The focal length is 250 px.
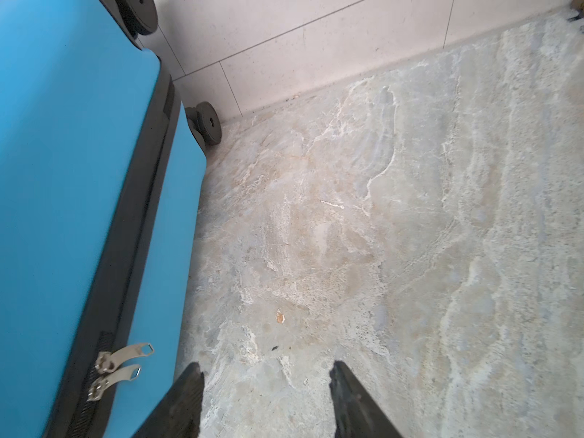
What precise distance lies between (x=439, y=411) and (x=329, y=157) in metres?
0.249

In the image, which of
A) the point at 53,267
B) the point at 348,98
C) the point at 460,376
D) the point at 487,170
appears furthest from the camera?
the point at 348,98

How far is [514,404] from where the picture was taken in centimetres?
17.2

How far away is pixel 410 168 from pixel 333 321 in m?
0.172

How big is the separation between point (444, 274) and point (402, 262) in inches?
1.23

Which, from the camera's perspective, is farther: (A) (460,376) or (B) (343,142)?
(B) (343,142)

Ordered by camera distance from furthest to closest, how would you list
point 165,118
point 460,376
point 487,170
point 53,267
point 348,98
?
1. point 348,98
2. point 487,170
3. point 165,118
4. point 460,376
5. point 53,267

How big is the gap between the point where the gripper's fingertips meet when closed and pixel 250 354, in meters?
0.147

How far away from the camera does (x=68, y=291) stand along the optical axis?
12.2cm

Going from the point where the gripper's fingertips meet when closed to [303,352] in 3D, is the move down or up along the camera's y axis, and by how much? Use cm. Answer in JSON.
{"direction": "down", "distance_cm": 5.4}

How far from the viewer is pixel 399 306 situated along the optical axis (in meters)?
0.216

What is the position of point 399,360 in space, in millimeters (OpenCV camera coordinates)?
(82, 103, 196)

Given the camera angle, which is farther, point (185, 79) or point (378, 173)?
point (185, 79)

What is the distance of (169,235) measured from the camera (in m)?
0.219

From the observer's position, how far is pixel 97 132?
0.154m

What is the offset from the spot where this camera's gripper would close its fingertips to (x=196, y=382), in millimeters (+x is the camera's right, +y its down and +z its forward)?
(-19, -5, -13)

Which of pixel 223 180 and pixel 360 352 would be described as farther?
pixel 223 180

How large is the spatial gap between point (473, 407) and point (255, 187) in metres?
0.278

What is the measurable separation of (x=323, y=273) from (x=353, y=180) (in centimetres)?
10.9

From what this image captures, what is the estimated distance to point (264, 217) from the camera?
0.297 m

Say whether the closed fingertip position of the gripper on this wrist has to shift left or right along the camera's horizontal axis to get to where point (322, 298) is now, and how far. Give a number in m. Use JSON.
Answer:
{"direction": "right", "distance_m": 0.041}

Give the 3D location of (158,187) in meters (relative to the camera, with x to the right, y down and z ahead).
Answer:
(-0.116, -0.025, 0.202)

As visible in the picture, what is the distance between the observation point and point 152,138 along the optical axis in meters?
0.203

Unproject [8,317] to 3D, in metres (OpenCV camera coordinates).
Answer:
(-0.132, 0.042, 0.096)

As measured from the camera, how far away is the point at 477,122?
0.958 ft

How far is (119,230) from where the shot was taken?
156mm

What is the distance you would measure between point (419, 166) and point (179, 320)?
28.5cm
